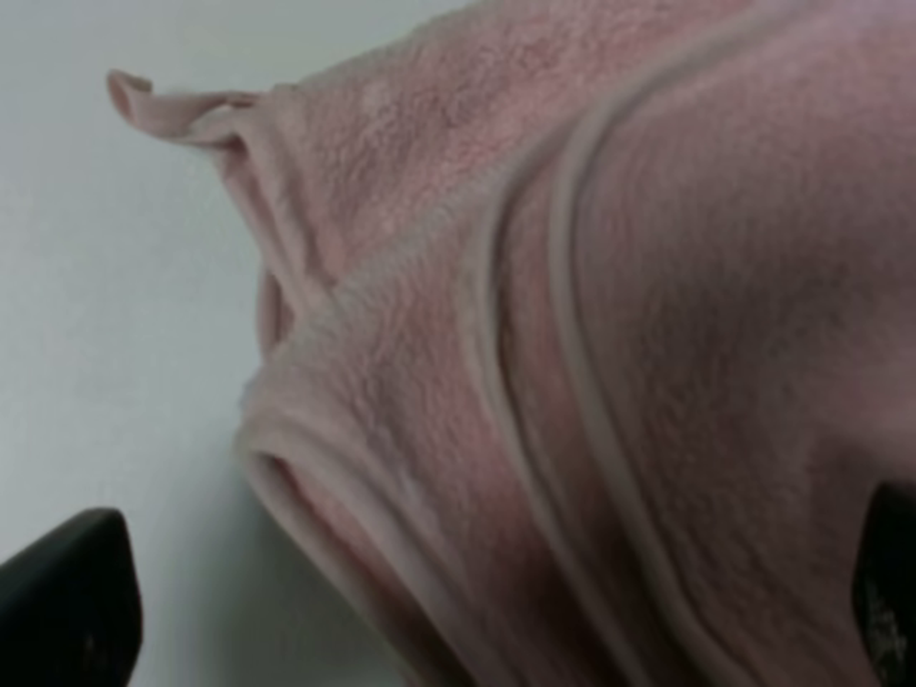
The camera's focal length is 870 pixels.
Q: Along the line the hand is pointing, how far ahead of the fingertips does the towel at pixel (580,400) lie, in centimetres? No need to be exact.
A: ~3 centimetres
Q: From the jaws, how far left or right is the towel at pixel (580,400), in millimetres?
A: right 16 millimetres
